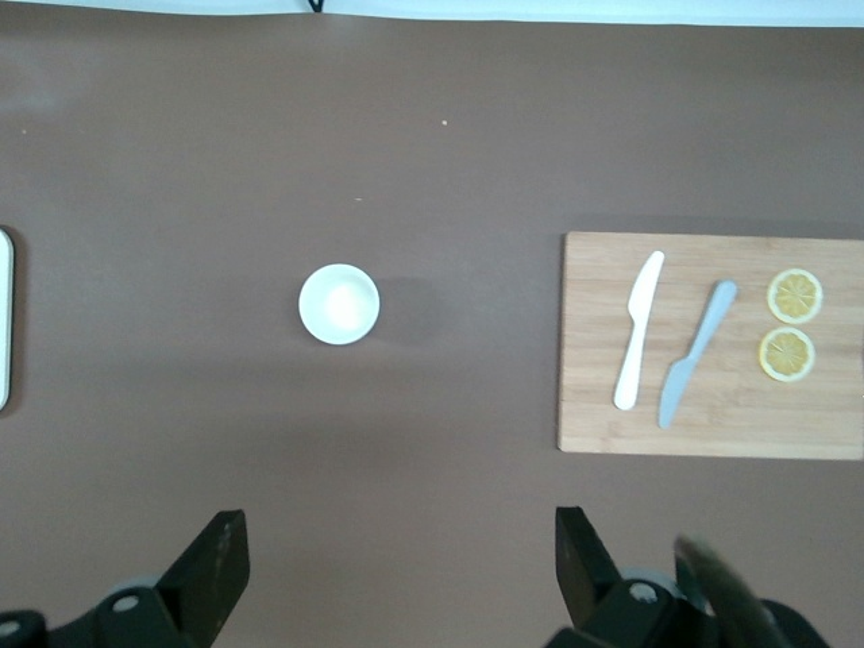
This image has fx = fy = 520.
Q: Can you tell me how I should move the hand, sideways, vertically and forward or back, to get to the white cup? Roughly is fine. Reply in plain English.
A: The fingertips need to go 8 cm to the left, 4 cm up and 37 cm forward.
